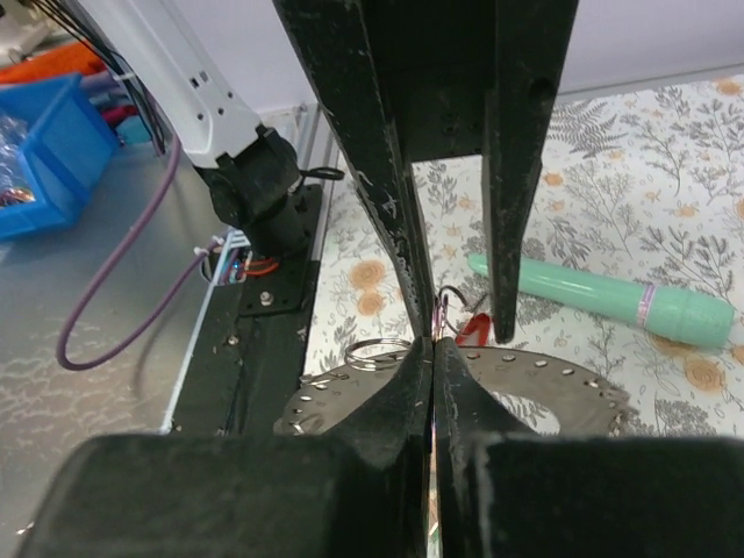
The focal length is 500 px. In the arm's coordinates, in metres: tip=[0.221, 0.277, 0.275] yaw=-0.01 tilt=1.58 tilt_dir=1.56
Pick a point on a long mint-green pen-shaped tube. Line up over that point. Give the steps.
Long mint-green pen-shaped tube: at (684, 314)
Where the gripper would land: (504, 556)
Error right in the picture ≈ 0.161 m
Error up in the picture ≈ 0.159 m
Picture right, in the arm's axes = (cos(yaw), sin(yaw)) = (cos(-0.01), sin(-0.01)) = (1.000, -0.010)
Picture up, in the arm's axes = (-sin(yaw), cos(yaw)) = (0.010, 1.000)
Move = error right * picture right + error up * picture up = 0.161 * (1.000, -0.010) + 0.159 * (0.010, 1.000) = (0.163, 0.157) m
Goal = tip + move = (0.221, 0.277) + (0.163, 0.157) = (0.384, 0.434) m
Distance to move = sqrt(0.163^2 + 0.157^2) = 0.226 m
Lined up before moving (within 0.02 m)? 0.226 >= 0.02, so no
